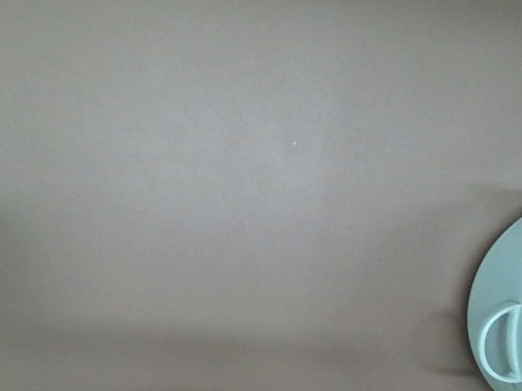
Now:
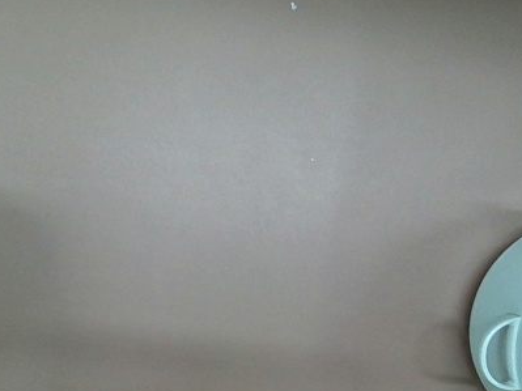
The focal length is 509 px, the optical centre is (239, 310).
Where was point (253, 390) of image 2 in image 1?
[241, 389]
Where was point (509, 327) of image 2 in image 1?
[509, 315]
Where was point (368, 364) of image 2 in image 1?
[361, 358]
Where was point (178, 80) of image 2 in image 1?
[148, 63]
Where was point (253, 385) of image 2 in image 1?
[241, 384]
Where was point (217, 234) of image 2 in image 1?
[197, 227]
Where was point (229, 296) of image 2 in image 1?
[212, 291]
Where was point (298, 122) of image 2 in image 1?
[278, 103]
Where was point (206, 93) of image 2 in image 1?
[178, 76]
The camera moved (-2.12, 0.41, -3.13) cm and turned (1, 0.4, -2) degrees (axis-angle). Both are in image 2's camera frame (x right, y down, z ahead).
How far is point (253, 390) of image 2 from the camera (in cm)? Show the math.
Same point in image 1: (241, 389)
Lens distortion: small
Without the rotation = (241, 389) rotated by (-1, -0.4, 2) degrees = (235, 398)
Shift in x = 235 - 253 = -18 px
Pixels from centre = 235 - 239 = -4 px
Depth = (focal length · move right - pixels from centre · move ahead) / shift = (509 · (-2.12) - (-4) · (-3.13)) / (-18) = (-1079.08 - 12.52) / (-18) = -1091.6 / (-18) = 60.6 cm
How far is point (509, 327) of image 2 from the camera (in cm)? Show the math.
Same point in image 1: (509, 315)
Lens distortion: small
Without the rotation = (509, 315) rotated by (-1, -0.4, 2) degrees = (504, 333)
Shift in y = 333 - 327 = 6 px, too small to triangulate
Estimated depth ≈ 48.0 cm
